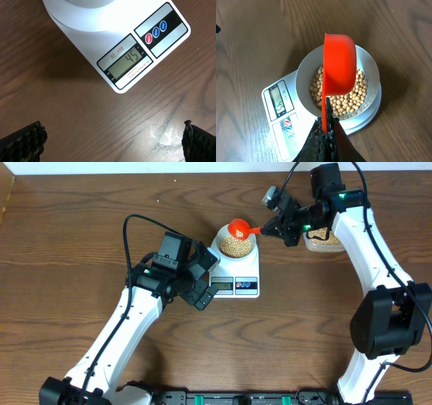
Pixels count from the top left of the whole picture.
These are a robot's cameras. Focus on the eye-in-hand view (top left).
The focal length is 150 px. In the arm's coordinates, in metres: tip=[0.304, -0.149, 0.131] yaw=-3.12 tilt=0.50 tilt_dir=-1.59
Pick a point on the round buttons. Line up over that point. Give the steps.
Round buttons: at (155, 31)
Spot straight below the gripper: (112, 105)
Offset right in the picture ≈ 0.062 m
Offset up in the picture ≈ 0.114 m
Picture right, in the arm's axes = (cos(yaw), sin(yaw)) = (cos(-3.12), sin(-3.12)) = (-1.000, -0.022)
Picture up, in the arm's axes = (-sin(yaw), cos(yaw)) = (0.022, -1.000)
Move = offset right × picture right + offset up × picture up = 0.062 × (-1.000, -0.022) + 0.114 × (0.022, -1.000) = (-0.059, -0.115) m
Goal = tip + move = (0.304, -0.149) + (-0.059, -0.115) = (0.245, -0.264) m
Distance to move = √((-0.059)² + (-0.115)²) = 0.129 m
Lined up before moving (within 0.02 m)? 0.129 ≥ 0.02, so no
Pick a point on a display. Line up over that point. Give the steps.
Display: at (126, 61)
Spot straight below the gripper: (112, 105)
Offset right in the picture ≈ 0.020 m
Offset up in the picture ≈ 0.070 m
Picture right, in the arm's axes = (cos(yaw), sin(yaw)) = (cos(-3.12), sin(-3.12)) = (-1.000, -0.022)
Picture up, in the arm's axes = (-sin(yaw), cos(yaw)) = (0.022, -1.000)
Move = offset right × picture right + offset up × picture up = 0.020 × (-1.000, -0.022) + 0.070 × (0.022, -1.000) = (-0.018, -0.070) m
Goal = tip + move = (0.304, -0.149) + (-0.018, -0.070) = (0.286, -0.219) m
Distance to move = √((-0.018)² + (-0.070)²) = 0.072 m
Lined up before moving (within 0.02 m)? 0.072 ≥ 0.02, so no
